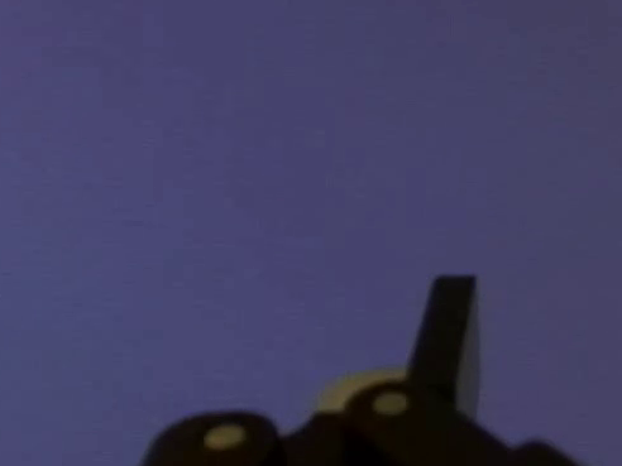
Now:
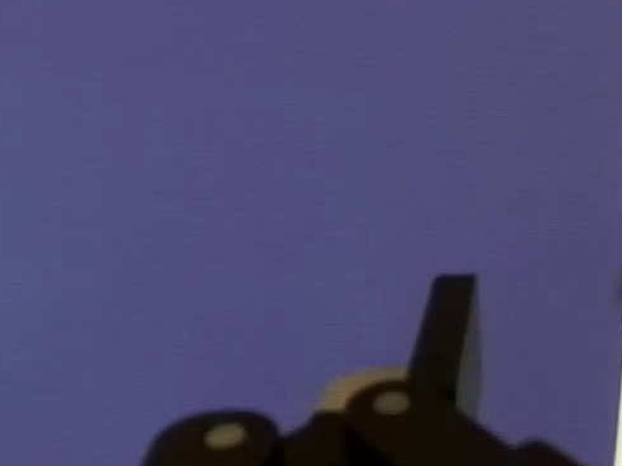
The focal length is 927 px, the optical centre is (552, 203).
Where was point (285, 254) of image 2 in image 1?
out of view
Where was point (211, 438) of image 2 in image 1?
on the gripper
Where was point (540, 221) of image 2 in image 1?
[549, 412]
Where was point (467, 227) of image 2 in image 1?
hidden
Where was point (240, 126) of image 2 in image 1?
[194, 383]
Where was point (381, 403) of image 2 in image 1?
on the gripper
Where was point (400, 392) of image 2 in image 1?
on the gripper
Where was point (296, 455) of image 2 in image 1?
on the gripper
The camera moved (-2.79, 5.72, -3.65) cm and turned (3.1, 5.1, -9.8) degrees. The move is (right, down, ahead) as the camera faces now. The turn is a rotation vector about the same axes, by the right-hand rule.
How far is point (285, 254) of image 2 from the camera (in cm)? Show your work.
Match in image 1: out of view, so can't triangulate
Depth ~ 23.3 cm
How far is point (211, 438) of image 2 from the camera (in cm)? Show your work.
Match in image 1: it moves with the camera, so can't triangulate
Depth ~ 10.5 cm
